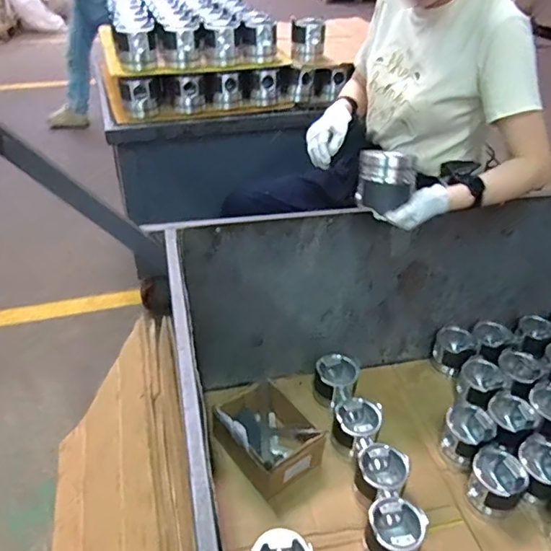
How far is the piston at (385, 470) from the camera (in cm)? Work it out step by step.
Opposite edges: (369, 446), (369, 504)
Actual size ≈ 11.6 cm
Size in pixels = 504 − 446 = 58 px
Focal length ≈ 510 px
Distance from the camera = focal length × actual size / size in pixels = 510 × 11.6 / 58 = 102.0 cm
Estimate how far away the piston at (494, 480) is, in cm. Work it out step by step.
Opposite edges: (492, 445), (492, 516)
Actual size ≈ 14.0 cm
Size in pixels = 516 − 445 = 71 px
Distance from the camera = focal length × actual size / size in pixels = 510 × 14.0 / 71 = 100.6 cm
